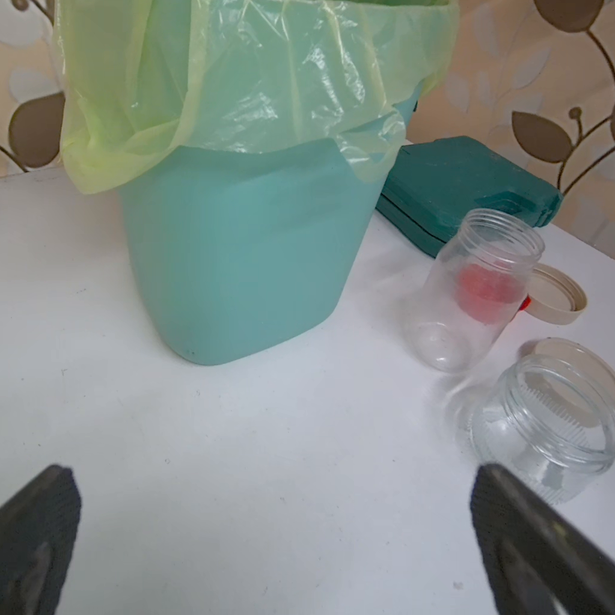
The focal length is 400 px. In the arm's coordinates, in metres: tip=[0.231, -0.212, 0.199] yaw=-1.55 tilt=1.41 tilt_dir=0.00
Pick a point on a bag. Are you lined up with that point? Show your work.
Bag: at (249, 59)
Spot straight below the gripper: below the image
Error right in the image ≈ -0.021 m
Error up in the image ≈ 0.142 m
Image right, in the arm's axes = (cos(yaw), sin(yaw)) = (cos(-1.55), sin(-1.55)) = (0.021, -1.000)
Image up, in the arm's axes = (-sin(yaw), cos(yaw)) = (1.000, 0.021)
Move = error right × image right + error up × image up = -0.021 × (0.021, -1.000) + 0.142 × (1.000, 0.021) = (0.142, 0.024) m
Target = tip + move = (0.231, -0.212) + (0.142, 0.024) = (0.373, -0.188) m
Length of the move = √(0.142² + 0.024²) = 0.144 m
Lined up (within 0.02 m)? 0.144 ≥ 0.02, so no
